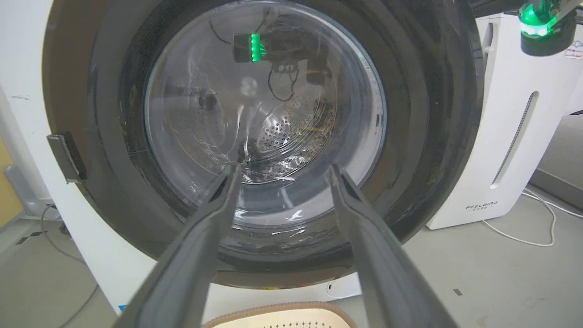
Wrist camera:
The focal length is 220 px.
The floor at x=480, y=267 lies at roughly 65.1 centimeters from the camera.
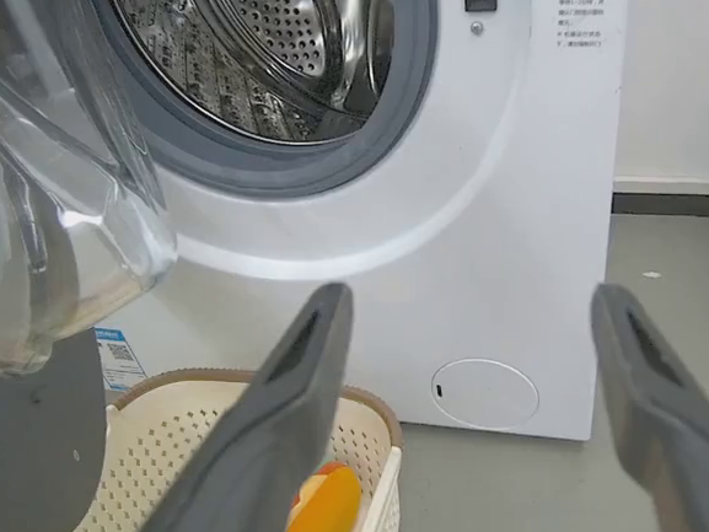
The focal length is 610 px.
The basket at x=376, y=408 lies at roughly 55.4 centimeters from the camera.
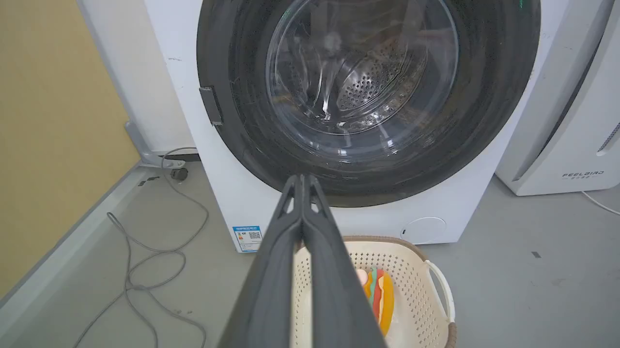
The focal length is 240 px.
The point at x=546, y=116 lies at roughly 63.6 centimeters from the camera.
